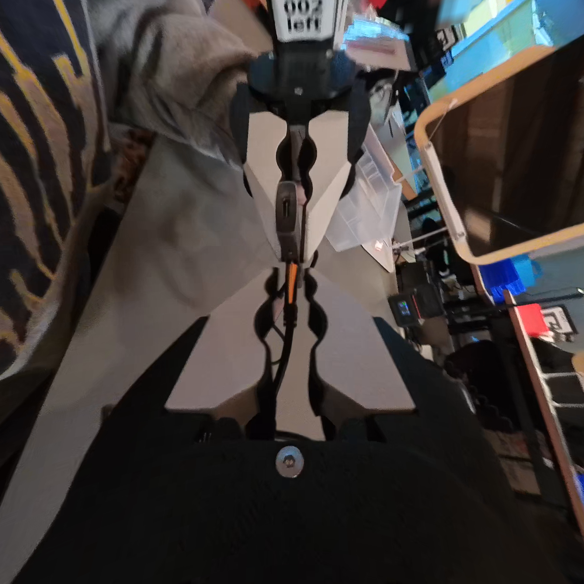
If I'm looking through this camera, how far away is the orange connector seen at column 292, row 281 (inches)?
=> 5.0 in.
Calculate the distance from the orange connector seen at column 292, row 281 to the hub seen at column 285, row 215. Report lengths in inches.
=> 1.3 in.
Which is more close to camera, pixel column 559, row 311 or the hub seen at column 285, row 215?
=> The hub seen at column 285, row 215.
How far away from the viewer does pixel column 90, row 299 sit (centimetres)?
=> 17.9 cm.
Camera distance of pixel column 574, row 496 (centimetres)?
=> 106.8 cm.
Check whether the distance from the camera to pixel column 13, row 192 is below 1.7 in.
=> No.
